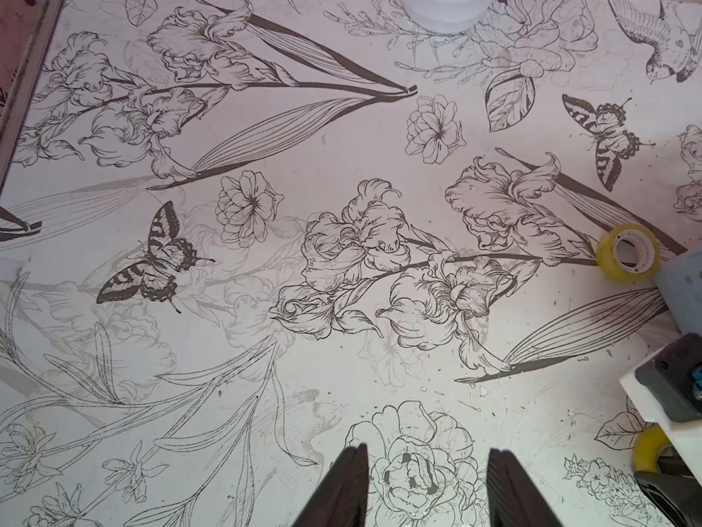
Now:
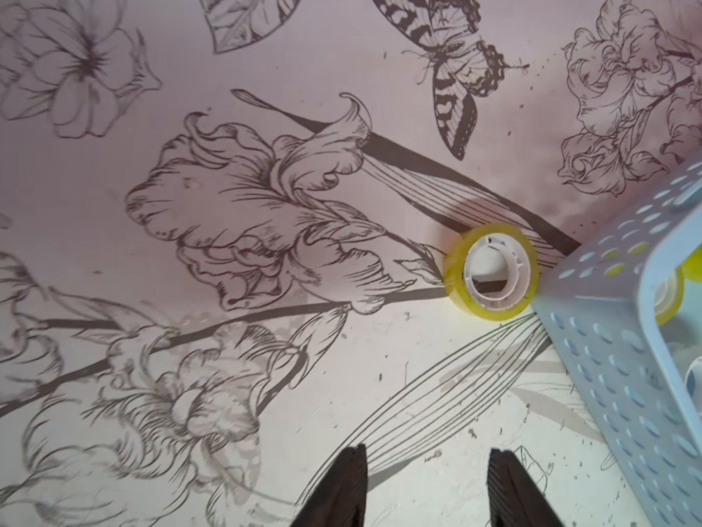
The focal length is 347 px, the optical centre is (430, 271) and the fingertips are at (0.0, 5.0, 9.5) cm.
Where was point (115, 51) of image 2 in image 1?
[450, 129]
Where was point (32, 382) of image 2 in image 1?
[398, 264]
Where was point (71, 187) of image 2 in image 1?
[425, 184]
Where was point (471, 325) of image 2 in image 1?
[611, 285]
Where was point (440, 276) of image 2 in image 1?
[594, 253]
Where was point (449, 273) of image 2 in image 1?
[600, 251]
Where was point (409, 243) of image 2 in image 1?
[576, 232]
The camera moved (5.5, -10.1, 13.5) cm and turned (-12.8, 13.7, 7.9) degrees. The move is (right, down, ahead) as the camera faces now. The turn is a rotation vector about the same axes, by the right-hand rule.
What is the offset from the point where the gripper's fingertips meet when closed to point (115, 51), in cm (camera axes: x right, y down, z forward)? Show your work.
Match in image 1: (450, 129)
Lens distortion: small
With the camera's turn undone = (450, 129) rotated by (12.8, -13.7, -7.9) degrees = (334, 27)
Parallax in x = 334 − 115 = 219 px
Pixels from centre = 334 − 430 = -96 px
Depth = (focal length × move right − pixels from centre × move ahead) / parallax = (347 × 5.5 − (-96) × 13.5) / 219 = (1908.5 − (-1296)) / 219 = 3204.5 / 219 = 14.6 cm
Right of the camera ≈ -13.3 cm
Down from the camera ≈ -8.7 cm
Offset = (right, down, depth) − fingertips = (-13.3, -8.7, 14.6) − (0.0, 5.0, 9.5) = (-13.3, -13.7, 5.1) cm
Between the fingers? no
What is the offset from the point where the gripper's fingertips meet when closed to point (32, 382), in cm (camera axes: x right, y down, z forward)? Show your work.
Match in image 1: (398, 264)
Lens distortion: small
With the camera's turn undone = (398, 264) rotated by (12.8, -13.7, -7.9) degrees = (302, 193)
Parallax in x = 302 − 32 = 270 px
Pixels from centre = 302 − 430 = -128 px
Depth = (focal length × move right − pixels from centre × move ahead) / parallax = (347 × 5.5 − (-128) × 13.5) / 270 = (1908.5 − (-1728)) / 270 = 3636.5 / 270 = 13.5 cm
Right of the camera ≈ -15.6 cm
Down from the camera ≈ 4.1 cm
Offset = (right, down, depth) − fingertips = (-15.6, 4.1, 13.5) − (0.0, 5.0, 9.5) = (-15.6, -0.9, 4.0) cm
Between the fingers? no
